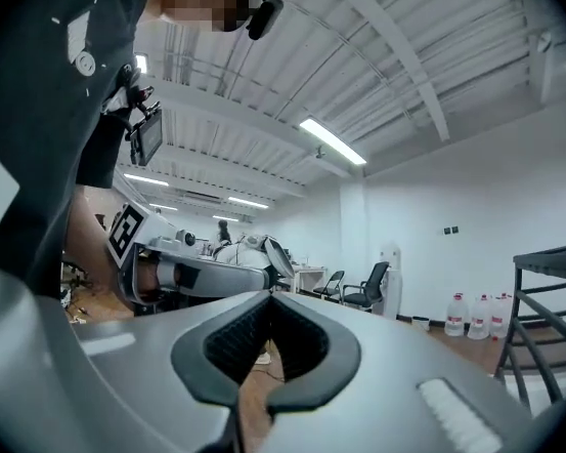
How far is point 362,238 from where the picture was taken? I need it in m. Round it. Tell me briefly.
That's 2.7m.

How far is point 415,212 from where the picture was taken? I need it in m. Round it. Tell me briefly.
That's 2.1m.

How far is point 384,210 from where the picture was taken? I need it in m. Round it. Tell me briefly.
That's 2.5m.

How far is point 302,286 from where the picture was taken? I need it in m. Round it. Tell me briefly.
That's 3.8m.

